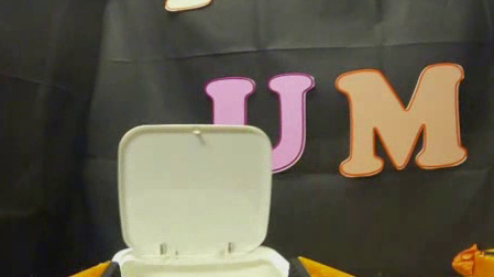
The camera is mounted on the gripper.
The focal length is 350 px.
The span of the lid from edge to edge is 197 millimetres.
The depth of the lid is 433 millimetres.
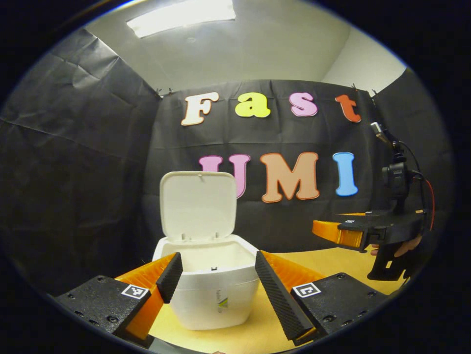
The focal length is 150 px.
The depth of the lid is 391 millimetres.
